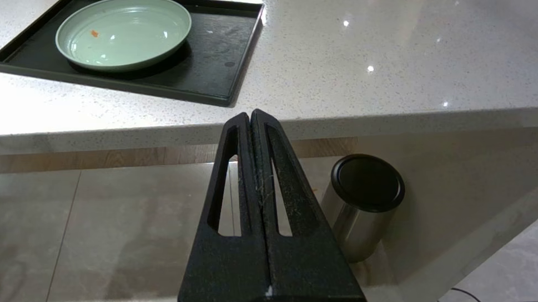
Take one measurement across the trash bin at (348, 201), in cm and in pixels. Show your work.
Real span ≈ 19.5 cm
Endpoints: (326, 189), (388, 223)
Apparent span = √((388 - 326)² + (223 - 189)²) = 71 px
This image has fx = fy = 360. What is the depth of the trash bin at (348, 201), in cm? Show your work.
Depth = focal length × real span / apparent span = 360 × 19.5 / 71 = 98.9 cm
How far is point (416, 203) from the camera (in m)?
1.014
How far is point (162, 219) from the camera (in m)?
1.335
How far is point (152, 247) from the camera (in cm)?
125.9
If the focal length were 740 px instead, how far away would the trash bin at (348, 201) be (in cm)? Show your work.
Depth = focal length × real span / apparent span = 740 × 19.5 / 71 = 203.2 cm
